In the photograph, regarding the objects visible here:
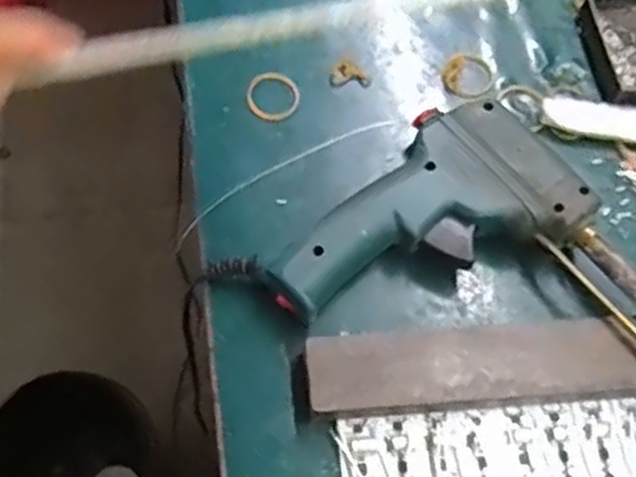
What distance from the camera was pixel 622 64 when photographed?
450mm

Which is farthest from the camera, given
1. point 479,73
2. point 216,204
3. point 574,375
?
point 479,73

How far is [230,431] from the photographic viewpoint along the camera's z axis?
0.35 meters

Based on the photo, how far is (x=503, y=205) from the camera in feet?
1.24

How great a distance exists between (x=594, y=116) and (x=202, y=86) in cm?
20.9

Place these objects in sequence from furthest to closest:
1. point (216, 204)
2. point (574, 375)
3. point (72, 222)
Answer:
point (72, 222)
point (216, 204)
point (574, 375)

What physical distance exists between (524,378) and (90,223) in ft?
2.96

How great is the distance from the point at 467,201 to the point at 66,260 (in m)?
0.88

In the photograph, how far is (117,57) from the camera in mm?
295

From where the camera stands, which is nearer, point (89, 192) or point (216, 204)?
point (216, 204)

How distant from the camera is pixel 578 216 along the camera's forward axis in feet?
1.23

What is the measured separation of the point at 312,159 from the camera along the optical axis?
0.41 meters

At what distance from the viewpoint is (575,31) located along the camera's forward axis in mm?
468

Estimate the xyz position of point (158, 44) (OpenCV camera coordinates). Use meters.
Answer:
(-0.060, -0.073, 0.296)

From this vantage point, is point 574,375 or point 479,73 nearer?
point 574,375

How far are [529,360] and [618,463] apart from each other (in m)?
0.06

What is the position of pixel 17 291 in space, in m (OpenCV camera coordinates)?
(-0.438, 0.077, 1.131)

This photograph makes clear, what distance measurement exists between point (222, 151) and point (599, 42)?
22.4 cm

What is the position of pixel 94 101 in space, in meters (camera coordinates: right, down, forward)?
(-0.323, -0.199, 1.132)

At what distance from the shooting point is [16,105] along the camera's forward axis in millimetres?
1149

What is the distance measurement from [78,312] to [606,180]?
0.88 m

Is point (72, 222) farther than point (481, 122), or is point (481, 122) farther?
point (72, 222)

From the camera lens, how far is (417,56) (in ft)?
1.47
